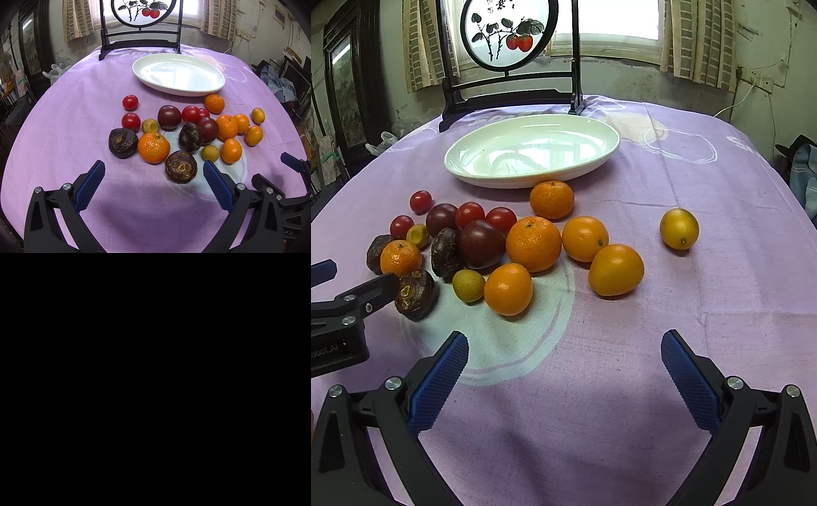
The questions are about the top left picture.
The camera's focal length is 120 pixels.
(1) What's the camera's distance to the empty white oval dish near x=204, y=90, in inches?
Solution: 8.3 inches.
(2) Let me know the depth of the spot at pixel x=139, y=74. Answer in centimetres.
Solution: 29.0 centimetres.
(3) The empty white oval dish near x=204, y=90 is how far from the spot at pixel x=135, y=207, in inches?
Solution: 9.0 inches.
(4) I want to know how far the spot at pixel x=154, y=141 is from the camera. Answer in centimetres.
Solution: 14.8 centimetres.
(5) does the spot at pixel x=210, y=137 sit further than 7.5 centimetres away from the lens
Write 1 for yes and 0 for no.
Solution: 1
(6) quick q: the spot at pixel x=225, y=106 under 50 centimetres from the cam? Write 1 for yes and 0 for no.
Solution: 1
